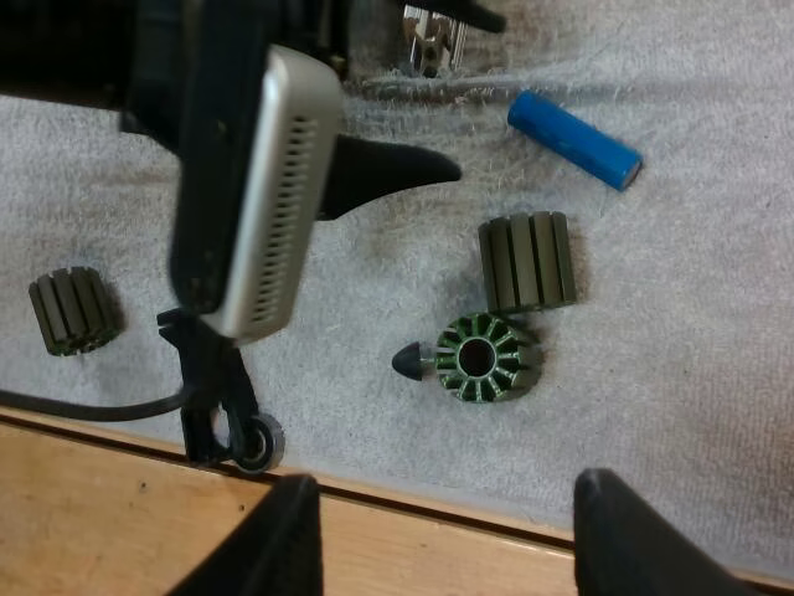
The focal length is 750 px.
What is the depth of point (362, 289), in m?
0.398
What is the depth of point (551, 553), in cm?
34.8
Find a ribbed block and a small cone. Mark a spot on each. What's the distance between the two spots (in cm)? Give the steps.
Ribbed block: pixel (527, 261), depth ≈ 32.5 cm
Small cone: pixel (407, 361), depth ≈ 37.1 cm
Difference across the image ≈ 7.0 cm
Depth difference = 37.1 - 32.5 = 4.6 cm
Distance = √(difference across the image² + depth difference²) = √(7.0² + 4.6²) = 8.4 cm
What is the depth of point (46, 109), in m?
0.500
